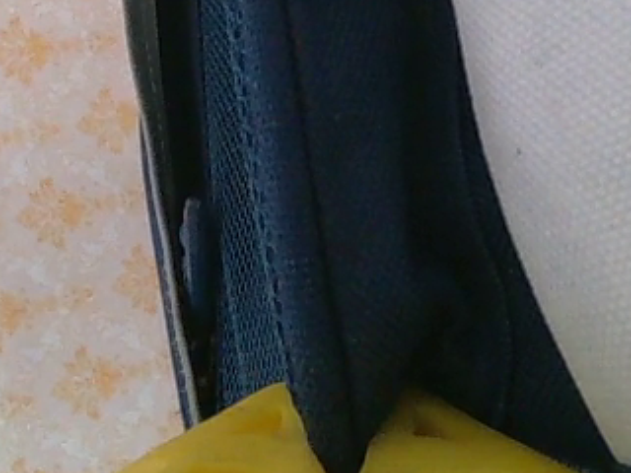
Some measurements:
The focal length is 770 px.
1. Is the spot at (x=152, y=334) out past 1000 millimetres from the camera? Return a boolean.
False
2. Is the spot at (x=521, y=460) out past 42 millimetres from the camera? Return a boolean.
True
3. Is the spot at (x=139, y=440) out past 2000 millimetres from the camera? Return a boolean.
False
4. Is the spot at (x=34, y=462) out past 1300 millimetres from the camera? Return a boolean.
False
